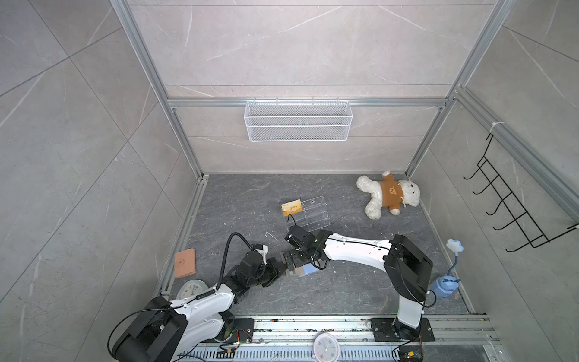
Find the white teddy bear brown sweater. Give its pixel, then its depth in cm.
(391, 195), 104.5 cm
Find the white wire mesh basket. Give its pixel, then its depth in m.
(261, 124), 0.900 m
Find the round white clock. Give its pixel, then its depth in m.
(326, 347), 0.700 m
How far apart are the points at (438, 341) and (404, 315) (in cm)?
27.0
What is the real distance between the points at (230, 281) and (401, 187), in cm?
86.0
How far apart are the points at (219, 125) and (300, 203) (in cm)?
53.0
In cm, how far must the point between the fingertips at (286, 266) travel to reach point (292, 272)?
3.5
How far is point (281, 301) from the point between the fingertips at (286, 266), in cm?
12.5
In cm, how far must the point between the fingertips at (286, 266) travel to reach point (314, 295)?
14.8
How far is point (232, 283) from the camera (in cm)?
66.0
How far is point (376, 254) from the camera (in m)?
0.506
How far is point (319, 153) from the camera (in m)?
1.178
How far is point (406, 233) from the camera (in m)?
0.997
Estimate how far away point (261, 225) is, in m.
1.020
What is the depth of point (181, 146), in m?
1.084
